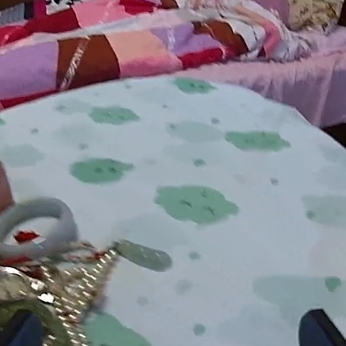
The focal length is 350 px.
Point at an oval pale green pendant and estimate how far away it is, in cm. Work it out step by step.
Position in the image: (148, 257)
Edge pixels: (114, 247), (172, 265)
Size in pixels = sqrt((172 - 114)**2 + (265 - 247)**2) = 61 px
True size ~ 4.6 cm
Depth = focal length * true size / size in pixels = 350 * 4.6 / 61 = 26.4 cm
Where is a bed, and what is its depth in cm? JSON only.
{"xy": [122, 46], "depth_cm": 97.0}
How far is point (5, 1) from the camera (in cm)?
250.9
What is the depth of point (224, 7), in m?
1.264
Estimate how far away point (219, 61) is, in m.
1.076
